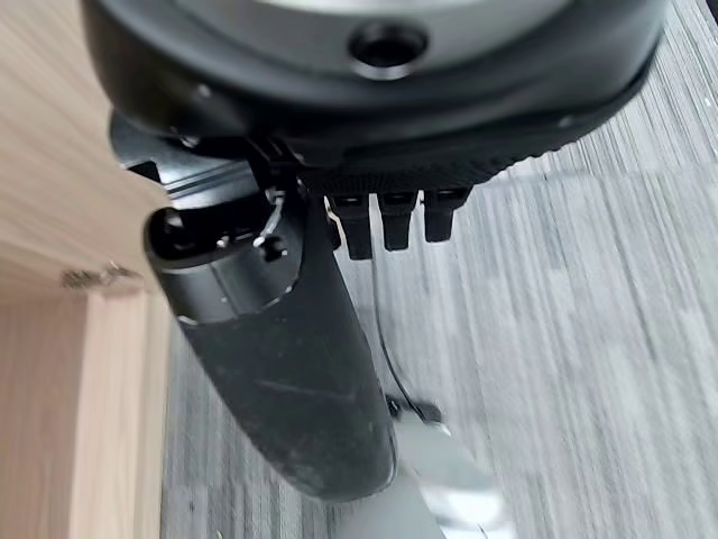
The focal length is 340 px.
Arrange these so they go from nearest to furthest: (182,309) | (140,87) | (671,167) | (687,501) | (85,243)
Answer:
(140,87), (182,309), (85,243), (687,501), (671,167)

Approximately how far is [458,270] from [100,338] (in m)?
0.595

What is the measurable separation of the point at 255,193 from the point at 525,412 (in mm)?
594

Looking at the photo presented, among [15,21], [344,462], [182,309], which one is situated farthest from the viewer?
[15,21]

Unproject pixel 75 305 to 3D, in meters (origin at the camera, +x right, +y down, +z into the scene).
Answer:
(-0.451, 0.040, 0.535)

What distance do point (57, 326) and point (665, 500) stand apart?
97.3 cm

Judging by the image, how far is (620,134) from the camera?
0.629 m

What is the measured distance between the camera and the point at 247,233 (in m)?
0.067

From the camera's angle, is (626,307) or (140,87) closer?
(140,87)

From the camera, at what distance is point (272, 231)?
6.6 cm

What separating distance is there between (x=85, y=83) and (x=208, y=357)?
0.231 meters

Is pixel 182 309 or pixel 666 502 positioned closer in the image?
pixel 182 309

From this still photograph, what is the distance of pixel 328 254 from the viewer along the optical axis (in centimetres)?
8.0

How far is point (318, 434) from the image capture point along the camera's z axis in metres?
0.094

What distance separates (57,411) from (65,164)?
44.9 cm

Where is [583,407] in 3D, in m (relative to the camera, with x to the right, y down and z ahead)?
(0.355, 0.198, 0.530)

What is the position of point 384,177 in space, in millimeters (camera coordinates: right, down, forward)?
(5, -21, 69)

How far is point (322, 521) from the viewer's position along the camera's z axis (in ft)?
1.714

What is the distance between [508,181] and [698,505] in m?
0.586

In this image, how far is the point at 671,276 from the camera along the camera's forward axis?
0.561 m

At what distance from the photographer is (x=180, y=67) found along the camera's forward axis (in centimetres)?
4.4

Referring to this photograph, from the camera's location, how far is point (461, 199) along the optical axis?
0.363 ft

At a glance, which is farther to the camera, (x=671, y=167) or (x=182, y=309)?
(x=671, y=167)
